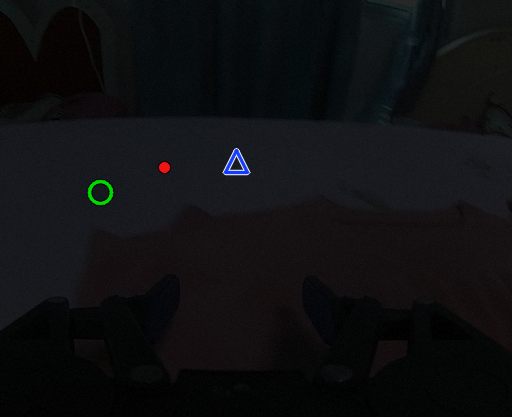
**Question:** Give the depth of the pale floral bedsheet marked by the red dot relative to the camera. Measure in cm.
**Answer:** 32.3 cm

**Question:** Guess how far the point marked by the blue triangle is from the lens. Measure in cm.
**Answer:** 33.8 cm

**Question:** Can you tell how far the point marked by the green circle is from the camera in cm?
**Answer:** 28.1 cm

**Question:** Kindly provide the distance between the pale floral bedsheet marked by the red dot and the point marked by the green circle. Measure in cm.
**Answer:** 7.2 cm

